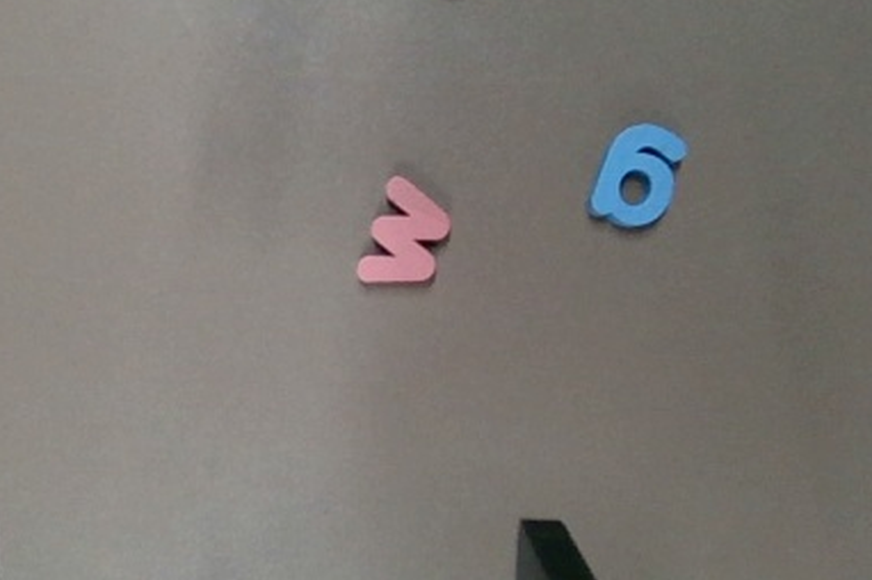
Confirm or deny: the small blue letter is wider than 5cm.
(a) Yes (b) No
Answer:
b
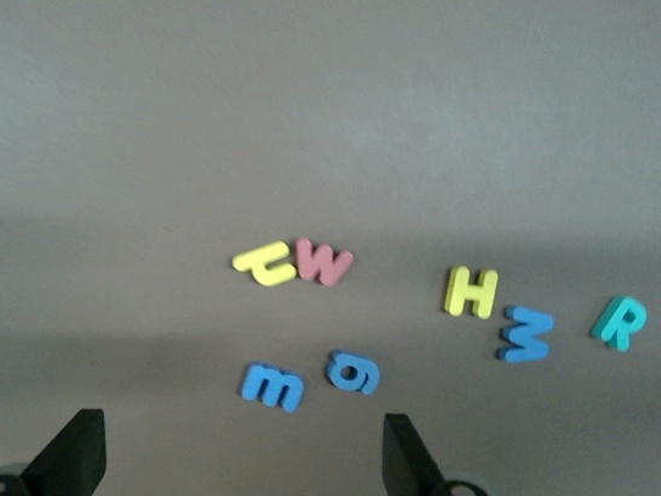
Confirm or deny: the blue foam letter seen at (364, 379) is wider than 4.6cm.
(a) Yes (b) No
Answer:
b
